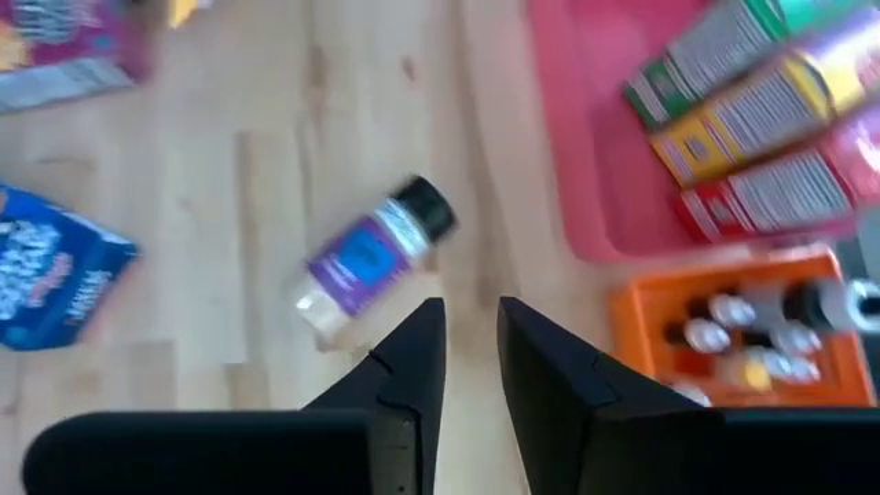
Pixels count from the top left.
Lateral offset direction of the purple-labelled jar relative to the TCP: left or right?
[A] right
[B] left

B

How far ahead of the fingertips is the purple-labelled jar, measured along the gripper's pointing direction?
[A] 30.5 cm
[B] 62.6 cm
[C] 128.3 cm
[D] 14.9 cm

D

